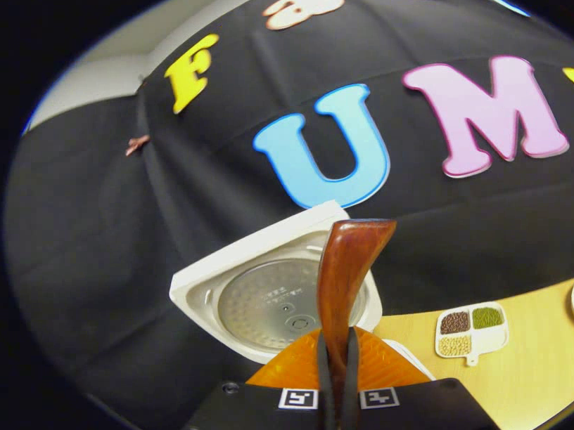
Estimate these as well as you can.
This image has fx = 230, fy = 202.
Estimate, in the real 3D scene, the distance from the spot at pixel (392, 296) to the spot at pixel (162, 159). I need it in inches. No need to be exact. 33 inches
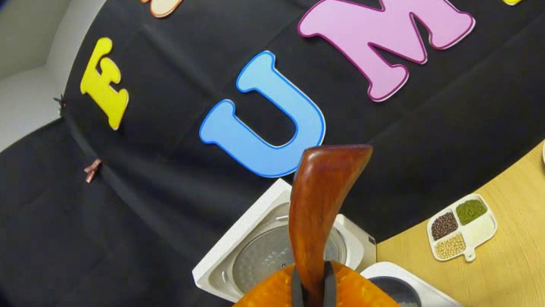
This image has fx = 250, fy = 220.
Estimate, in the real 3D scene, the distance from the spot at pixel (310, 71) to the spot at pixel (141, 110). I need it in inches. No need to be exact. 20 inches
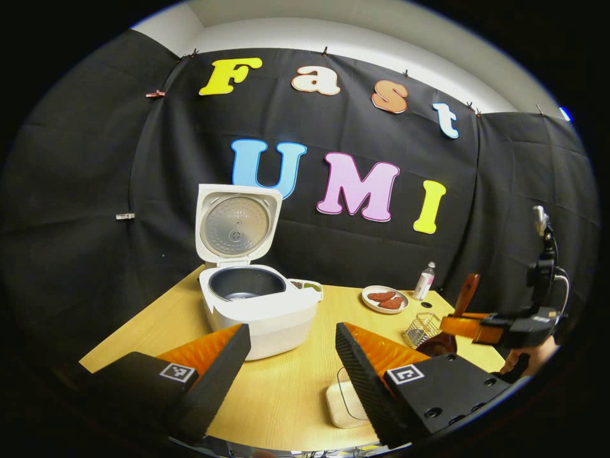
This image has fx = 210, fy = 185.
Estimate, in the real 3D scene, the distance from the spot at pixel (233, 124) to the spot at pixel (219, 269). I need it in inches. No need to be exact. 28 inches
